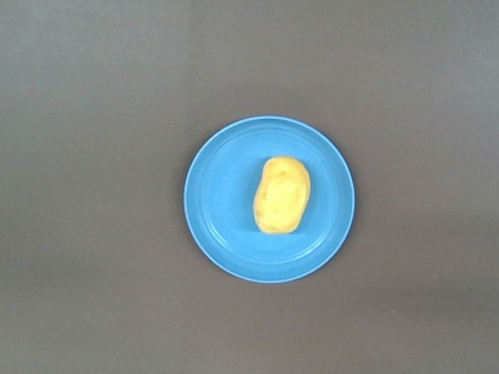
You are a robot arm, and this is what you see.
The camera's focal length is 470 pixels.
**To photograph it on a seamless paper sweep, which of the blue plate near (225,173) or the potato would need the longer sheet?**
the blue plate

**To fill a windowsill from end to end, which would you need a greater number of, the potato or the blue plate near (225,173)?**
the potato

